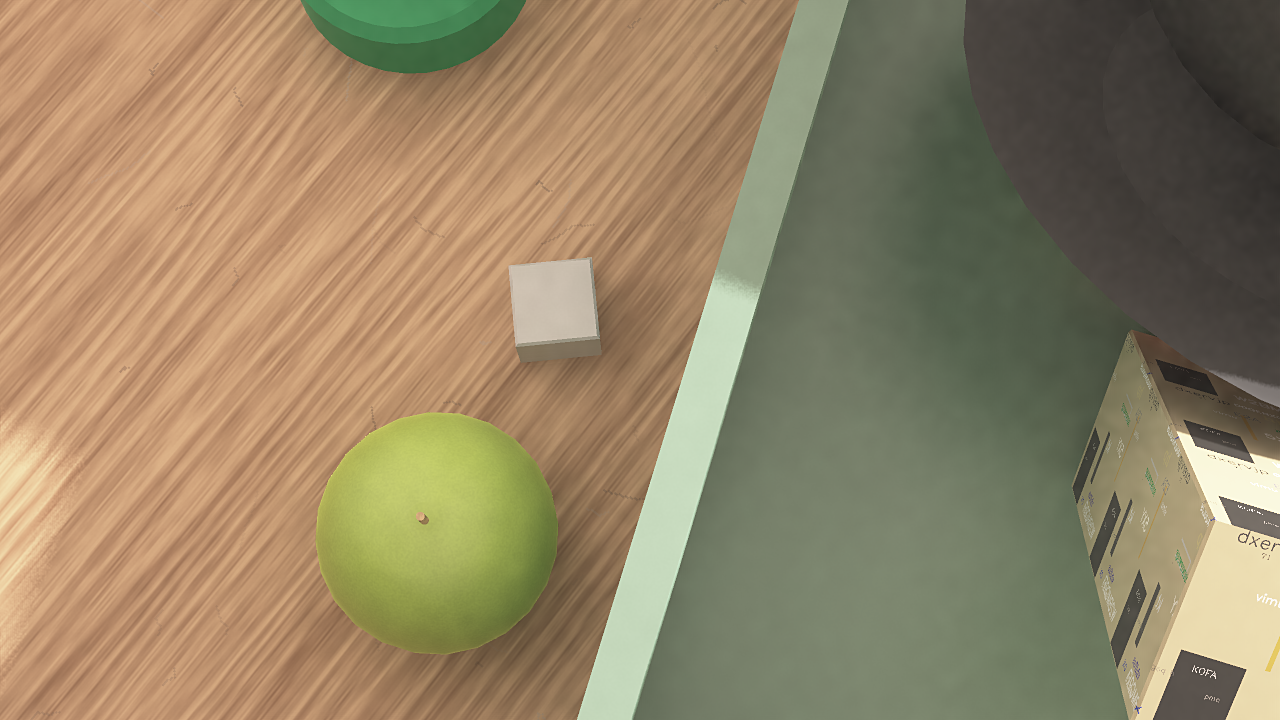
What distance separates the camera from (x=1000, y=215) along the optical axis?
59.4cm

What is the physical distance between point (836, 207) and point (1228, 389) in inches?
5.64

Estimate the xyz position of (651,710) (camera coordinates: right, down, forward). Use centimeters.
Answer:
(0.4, 11.1, 56.1)

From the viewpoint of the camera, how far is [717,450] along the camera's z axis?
0.578m

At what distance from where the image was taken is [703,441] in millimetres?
460

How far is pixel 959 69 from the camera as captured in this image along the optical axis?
1.982 ft

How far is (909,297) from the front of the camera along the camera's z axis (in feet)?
1.929

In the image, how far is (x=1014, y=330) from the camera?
58.6cm

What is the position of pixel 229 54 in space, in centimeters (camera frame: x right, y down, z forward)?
(-14.1, -10.5, 60.9)

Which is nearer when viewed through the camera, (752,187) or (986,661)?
(752,187)

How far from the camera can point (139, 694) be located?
1.855 feet

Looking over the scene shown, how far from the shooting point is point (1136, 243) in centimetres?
48.4

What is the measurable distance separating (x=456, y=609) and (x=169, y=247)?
0.567ft

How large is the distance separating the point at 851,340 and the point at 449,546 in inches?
6.22

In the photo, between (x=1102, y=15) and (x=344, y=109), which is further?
(x=344, y=109)

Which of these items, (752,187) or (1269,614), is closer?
(1269,614)

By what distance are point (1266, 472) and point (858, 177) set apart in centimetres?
19.2
